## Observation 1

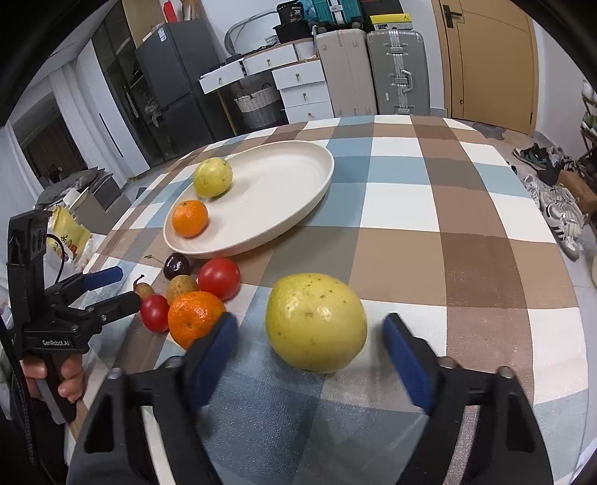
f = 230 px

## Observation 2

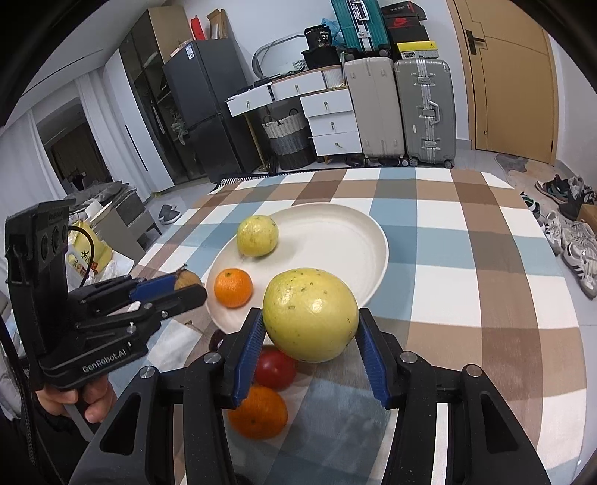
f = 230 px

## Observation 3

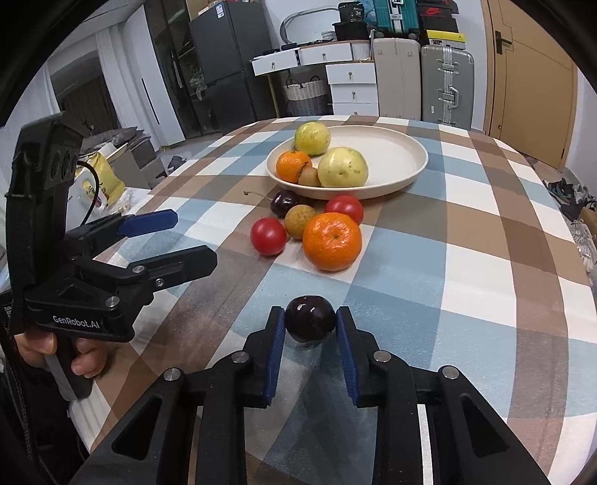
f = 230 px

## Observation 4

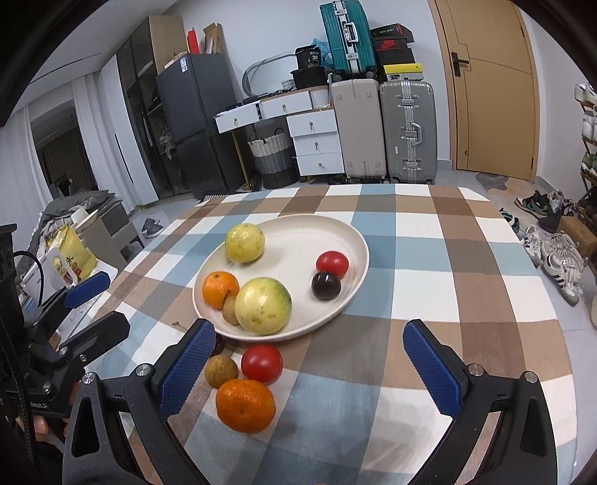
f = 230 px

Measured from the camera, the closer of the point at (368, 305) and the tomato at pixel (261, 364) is the tomato at pixel (261, 364).
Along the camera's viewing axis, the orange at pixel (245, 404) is 5.8 in out.
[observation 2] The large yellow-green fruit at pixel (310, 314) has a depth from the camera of 4.2 in.
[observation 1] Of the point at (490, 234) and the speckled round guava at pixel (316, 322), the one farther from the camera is the point at (490, 234).
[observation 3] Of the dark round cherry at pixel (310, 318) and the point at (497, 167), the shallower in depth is the dark round cherry at pixel (310, 318).
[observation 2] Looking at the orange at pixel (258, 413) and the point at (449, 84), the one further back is the point at (449, 84).
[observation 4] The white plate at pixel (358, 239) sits 12.0 in from the camera.
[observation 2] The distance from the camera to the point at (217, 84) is 75.9 in.
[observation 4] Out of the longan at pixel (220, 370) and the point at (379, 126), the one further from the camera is the point at (379, 126).
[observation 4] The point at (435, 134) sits 63.8 in from the camera.
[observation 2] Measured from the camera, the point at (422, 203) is 13.6 in away.
